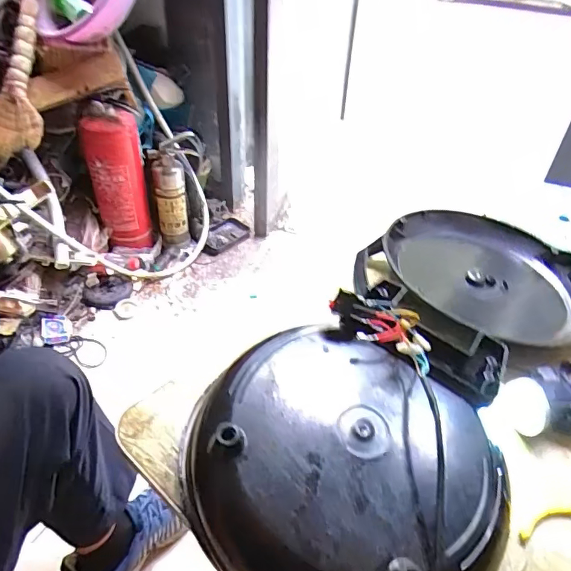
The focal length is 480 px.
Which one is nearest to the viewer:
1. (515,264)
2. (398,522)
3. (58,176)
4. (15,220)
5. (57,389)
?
(398,522)

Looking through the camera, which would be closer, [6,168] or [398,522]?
[398,522]

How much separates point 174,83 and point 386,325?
1242 millimetres

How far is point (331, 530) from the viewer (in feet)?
1.235

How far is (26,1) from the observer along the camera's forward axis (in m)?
1.267

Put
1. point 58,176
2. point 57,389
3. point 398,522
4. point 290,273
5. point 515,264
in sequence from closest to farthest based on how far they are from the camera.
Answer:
point 398,522, point 57,389, point 515,264, point 58,176, point 290,273

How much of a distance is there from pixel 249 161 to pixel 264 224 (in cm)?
61.7

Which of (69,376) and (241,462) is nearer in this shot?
(241,462)

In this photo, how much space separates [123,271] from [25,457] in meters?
0.926

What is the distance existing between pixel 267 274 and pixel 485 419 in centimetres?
103.2

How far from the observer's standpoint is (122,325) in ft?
4.278

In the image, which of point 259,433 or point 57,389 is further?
point 57,389

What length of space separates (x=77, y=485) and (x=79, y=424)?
113mm

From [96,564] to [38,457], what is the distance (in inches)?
14.72

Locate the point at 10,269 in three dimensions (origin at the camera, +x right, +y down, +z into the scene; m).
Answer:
(-0.684, -0.040, 1.184)

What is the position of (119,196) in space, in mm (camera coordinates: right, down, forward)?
(-460, -247, 1320)

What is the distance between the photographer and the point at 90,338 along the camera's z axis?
1.242 metres

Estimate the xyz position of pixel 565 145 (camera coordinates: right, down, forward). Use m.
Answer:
(0.708, -0.353, 1.200)

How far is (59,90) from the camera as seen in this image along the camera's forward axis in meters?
1.248

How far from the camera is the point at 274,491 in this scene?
39.6 centimetres

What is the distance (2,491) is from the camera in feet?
1.470

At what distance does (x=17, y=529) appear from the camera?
0.442 meters

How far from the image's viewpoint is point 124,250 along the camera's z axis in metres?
1.424
